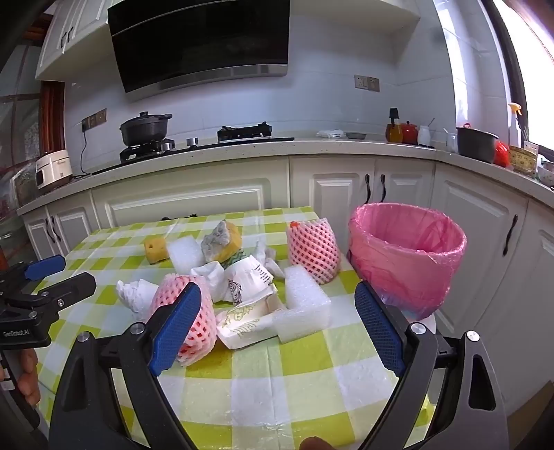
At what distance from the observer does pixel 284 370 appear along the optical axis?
0.200 m

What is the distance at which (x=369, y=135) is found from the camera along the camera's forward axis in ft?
3.627

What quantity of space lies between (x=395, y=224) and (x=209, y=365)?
47.8 cm

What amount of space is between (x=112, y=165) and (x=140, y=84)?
557 mm

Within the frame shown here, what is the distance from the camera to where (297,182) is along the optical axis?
656 millimetres

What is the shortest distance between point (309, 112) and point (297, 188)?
68.1cm

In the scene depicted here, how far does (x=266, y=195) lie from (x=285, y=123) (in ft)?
2.121

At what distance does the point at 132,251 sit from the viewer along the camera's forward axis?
452 millimetres

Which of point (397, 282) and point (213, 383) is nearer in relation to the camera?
point (213, 383)

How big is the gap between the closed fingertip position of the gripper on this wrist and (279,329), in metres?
0.114

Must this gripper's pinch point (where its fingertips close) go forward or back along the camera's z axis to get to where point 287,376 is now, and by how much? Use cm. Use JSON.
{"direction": "forward", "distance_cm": 6.3}

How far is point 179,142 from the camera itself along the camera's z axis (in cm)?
106.7

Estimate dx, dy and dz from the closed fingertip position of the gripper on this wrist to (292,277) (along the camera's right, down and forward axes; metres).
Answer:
(0.017, 0.026, 0.144)

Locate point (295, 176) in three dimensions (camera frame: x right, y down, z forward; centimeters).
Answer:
(5.2, -16.2, 64.8)

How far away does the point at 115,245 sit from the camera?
19.11 inches

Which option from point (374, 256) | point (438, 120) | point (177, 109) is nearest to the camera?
point (374, 256)

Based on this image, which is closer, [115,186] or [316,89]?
[115,186]

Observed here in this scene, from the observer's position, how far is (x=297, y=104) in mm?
1050

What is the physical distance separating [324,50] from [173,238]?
49.93 inches

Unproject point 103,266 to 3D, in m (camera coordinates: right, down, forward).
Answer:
(-0.430, 0.091, 0.389)

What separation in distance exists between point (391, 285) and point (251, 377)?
0.241 m

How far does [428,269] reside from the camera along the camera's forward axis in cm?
24.8

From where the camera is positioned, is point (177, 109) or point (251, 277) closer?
point (251, 277)

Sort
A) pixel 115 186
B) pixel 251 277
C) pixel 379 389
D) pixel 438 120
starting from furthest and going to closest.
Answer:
pixel 438 120
pixel 115 186
pixel 251 277
pixel 379 389

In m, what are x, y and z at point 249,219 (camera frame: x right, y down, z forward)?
(-0.081, -0.026, 0.590)

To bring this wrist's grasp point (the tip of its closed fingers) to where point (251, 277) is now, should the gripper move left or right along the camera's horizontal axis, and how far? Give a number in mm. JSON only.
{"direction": "left", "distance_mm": 37}

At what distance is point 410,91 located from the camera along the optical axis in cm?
90.3
